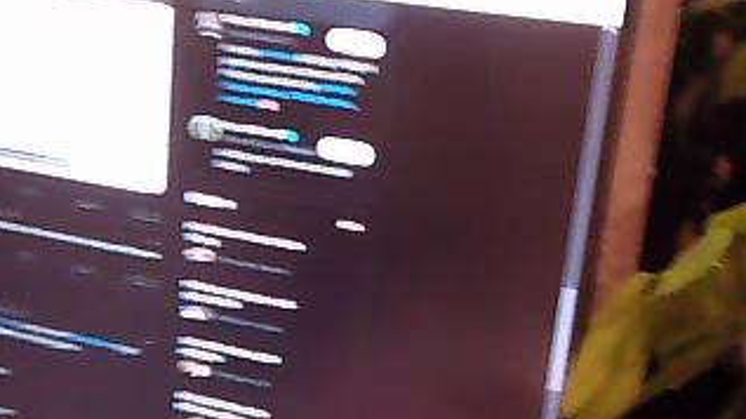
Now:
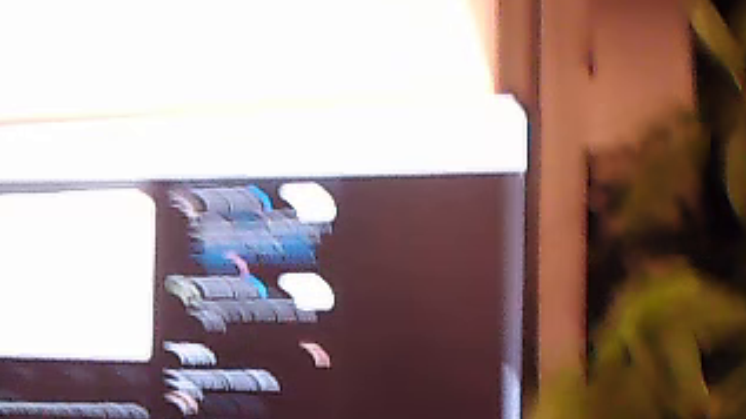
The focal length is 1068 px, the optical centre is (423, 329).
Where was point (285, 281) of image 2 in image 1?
[323, 142]
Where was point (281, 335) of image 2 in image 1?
[311, 188]
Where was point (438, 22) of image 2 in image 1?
out of view
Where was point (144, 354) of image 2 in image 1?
[158, 187]
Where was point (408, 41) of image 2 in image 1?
out of view
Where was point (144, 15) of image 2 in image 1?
out of view
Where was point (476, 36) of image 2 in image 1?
out of view
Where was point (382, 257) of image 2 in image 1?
[437, 124]
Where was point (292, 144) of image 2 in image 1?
out of view
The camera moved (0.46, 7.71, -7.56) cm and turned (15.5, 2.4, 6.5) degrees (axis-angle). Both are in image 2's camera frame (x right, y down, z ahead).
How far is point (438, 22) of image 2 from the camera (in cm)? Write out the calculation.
Same point in image 1: out of view, so can't triangulate
Depth ≈ 66.0 cm
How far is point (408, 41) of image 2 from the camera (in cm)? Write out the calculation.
Same point in image 1: out of view, so can't triangulate
Depth ≈ 66.4 cm
